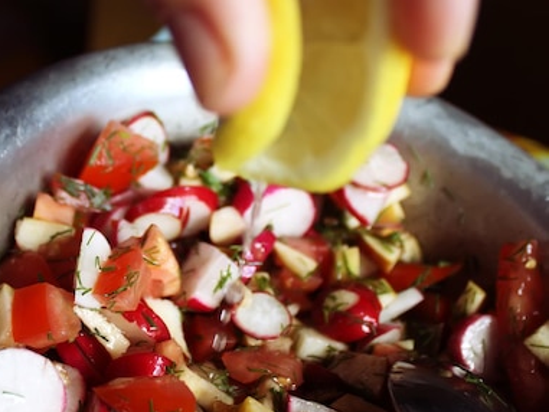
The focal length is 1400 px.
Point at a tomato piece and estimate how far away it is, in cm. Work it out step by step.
Location: (152, 401)
Edge pixels: (94, 388), (195, 411)
Size in pixels = √((195 − 94)² + (411 − 388)²) = 104 px
Actual size ≈ 2.1 cm
Depth = focal length × actual size / size in pixels = 1400 × 2.1 / 104 = 28.3 cm
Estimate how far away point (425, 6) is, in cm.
23.6
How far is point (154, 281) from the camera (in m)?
0.314
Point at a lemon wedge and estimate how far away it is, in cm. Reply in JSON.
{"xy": [316, 12], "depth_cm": 24.9}
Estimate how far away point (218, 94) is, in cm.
23.2
